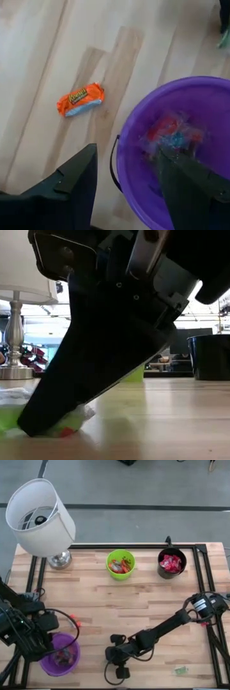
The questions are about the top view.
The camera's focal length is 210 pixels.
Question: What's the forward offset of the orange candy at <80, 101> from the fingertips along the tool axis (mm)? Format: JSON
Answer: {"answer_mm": 222}

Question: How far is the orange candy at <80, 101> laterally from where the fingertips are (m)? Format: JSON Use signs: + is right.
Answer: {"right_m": -0.06}

